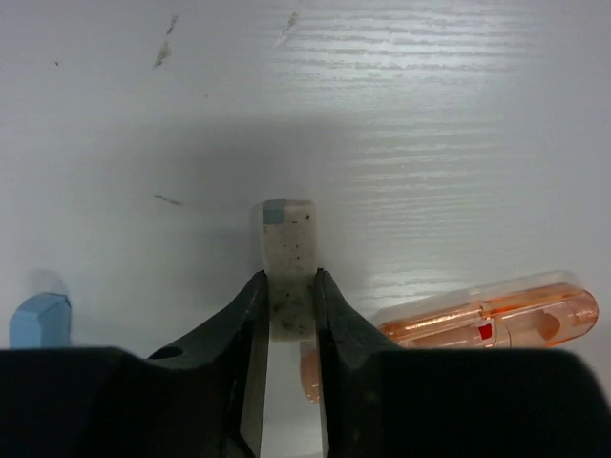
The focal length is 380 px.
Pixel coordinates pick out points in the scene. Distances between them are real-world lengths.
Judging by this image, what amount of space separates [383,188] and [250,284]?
60 millimetres

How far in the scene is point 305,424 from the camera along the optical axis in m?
0.172

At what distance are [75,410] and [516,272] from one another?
157mm

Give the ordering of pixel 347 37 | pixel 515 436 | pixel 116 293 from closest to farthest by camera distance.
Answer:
pixel 515 436 < pixel 347 37 < pixel 116 293

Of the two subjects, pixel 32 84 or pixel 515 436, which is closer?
pixel 515 436

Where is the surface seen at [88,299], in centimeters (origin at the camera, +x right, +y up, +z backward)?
(-9.1, -2.8, -15.5)

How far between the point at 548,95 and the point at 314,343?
0.128 meters

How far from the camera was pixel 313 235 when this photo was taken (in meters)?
0.139

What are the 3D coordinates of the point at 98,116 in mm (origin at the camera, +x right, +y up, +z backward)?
(-75, 41, -134)

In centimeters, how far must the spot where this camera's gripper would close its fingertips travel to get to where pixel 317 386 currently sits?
4.8

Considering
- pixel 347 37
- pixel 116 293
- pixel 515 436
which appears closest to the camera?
pixel 515 436

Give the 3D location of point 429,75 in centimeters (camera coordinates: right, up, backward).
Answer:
(4.2, 5.4, -13.0)

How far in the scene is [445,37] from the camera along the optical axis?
126mm

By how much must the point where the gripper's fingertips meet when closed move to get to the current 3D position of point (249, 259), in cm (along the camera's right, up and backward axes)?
(-1.8, 0.8, 0.0)

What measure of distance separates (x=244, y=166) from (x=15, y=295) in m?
0.111

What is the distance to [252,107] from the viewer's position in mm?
133

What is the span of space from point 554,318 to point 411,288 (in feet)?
0.181

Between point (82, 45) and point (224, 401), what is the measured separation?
0.128 meters

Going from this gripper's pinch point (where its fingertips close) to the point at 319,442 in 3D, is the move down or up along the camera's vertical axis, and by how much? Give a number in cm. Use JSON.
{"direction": "down", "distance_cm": 8.0}

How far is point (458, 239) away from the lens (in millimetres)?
146

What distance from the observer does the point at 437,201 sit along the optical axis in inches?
5.60

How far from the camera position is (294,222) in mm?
138

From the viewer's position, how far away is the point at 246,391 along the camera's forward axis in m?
0.089

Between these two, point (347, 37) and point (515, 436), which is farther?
point (347, 37)

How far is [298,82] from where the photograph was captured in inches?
5.14

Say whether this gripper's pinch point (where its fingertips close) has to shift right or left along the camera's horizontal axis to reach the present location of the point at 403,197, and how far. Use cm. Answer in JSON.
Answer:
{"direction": "right", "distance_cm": 4.1}
